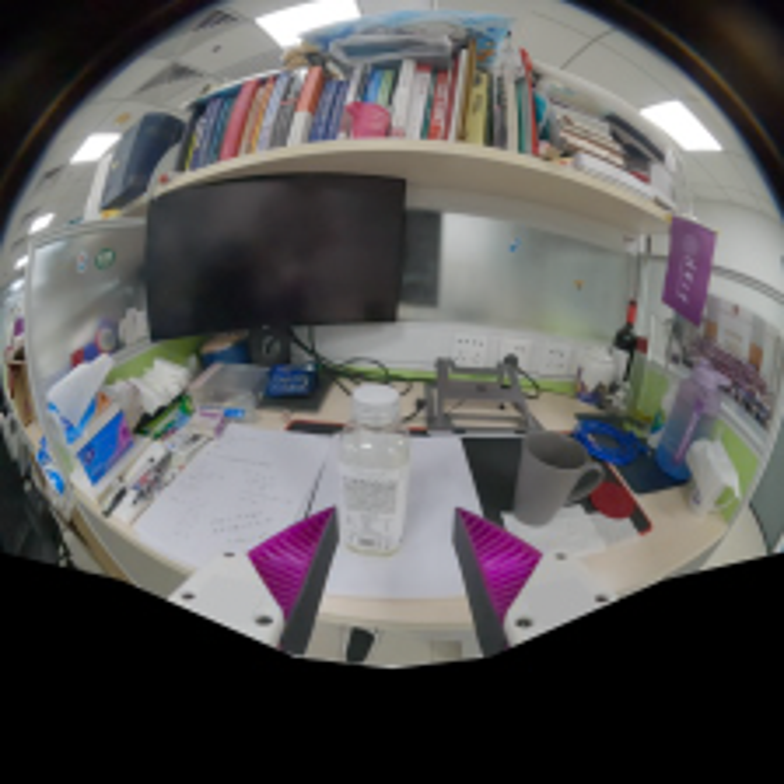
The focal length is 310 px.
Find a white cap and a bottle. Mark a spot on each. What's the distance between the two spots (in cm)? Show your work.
White cap: at (372, 404), depth: about 22.4 cm
Bottle: at (372, 453), depth: about 23.2 cm
Offset across the image: about 3.8 cm
Depth offset = 23.2 - 22.4 = 0.8 cm
Distance = sqrt(offset across the image^2 + depth offset^2) = sqrt(3.8^2 + 0.8^2) = 3.9 cm
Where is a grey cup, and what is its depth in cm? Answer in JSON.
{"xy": [554, 470], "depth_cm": 27.7}
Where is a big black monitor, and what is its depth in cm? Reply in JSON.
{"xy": [292, 250], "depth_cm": 52.6}
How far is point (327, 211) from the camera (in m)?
0.51
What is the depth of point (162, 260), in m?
0.44
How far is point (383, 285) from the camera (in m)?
0.60
